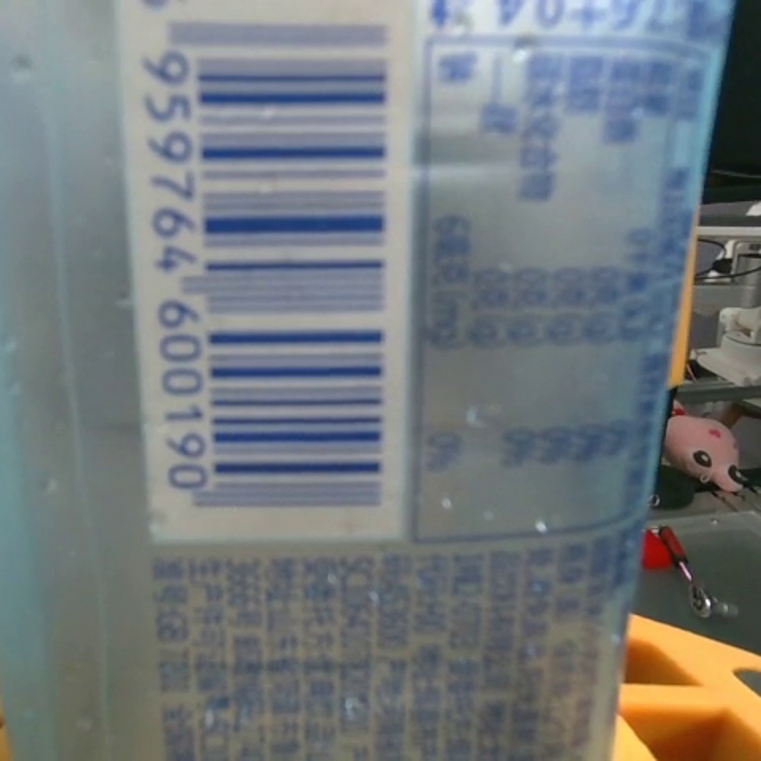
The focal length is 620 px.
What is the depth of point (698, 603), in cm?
69.0
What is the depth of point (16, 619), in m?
0.05
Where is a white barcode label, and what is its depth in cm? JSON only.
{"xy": [270, 149], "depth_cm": 4.1}
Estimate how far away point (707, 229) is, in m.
0.77
